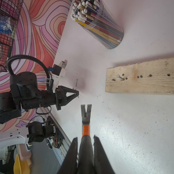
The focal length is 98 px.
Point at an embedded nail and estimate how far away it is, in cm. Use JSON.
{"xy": [119, 76], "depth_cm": 29.7}
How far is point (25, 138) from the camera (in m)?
0.45
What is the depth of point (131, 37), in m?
0.34
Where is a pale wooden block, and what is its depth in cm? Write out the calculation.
Position in the image: (148, 78)
Opposite edges: (147, 61), (147, 93)
Size in pixels = 93 - 61 = 32 px
Actual size ≈ 8.2 cm
Depth = focal length * actual size / size in pixels = 98 * 8.2 / 32 = 25.1 cm
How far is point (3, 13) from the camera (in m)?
0.41
